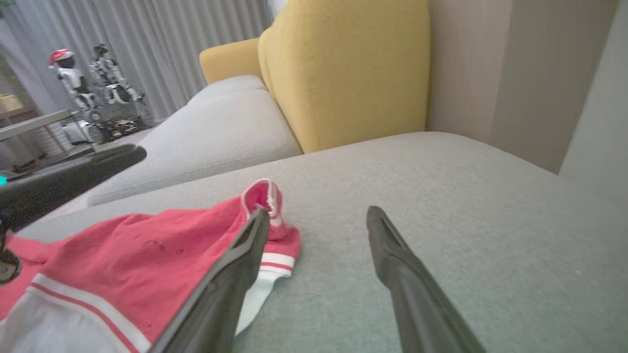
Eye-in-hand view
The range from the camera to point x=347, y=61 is 48 centimetres.
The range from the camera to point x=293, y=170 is 38 centimetres.
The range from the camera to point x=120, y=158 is 16 centimetres.
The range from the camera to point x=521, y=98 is 42 centimetres.
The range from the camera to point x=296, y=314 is 18 centimetres.
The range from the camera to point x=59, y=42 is 267 centimetres.
